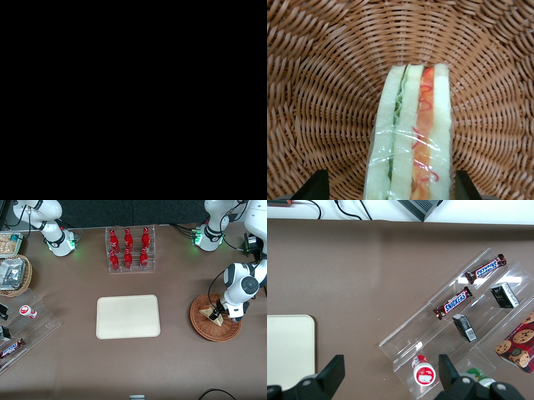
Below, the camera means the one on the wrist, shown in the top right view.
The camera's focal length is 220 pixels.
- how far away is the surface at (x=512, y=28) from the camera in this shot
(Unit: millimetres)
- 168 millimetres
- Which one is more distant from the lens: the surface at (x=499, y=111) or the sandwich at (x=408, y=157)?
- the surface at (x=499, y=111)
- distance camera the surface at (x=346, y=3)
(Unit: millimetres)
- 177 millimetres
